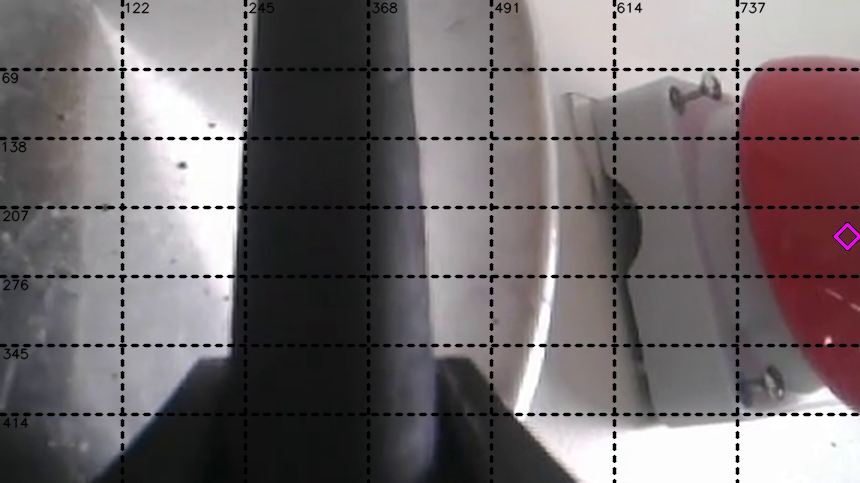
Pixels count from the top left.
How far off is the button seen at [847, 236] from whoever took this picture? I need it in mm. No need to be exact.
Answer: around 207 mm
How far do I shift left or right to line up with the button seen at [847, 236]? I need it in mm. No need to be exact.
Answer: 110 mm to the right
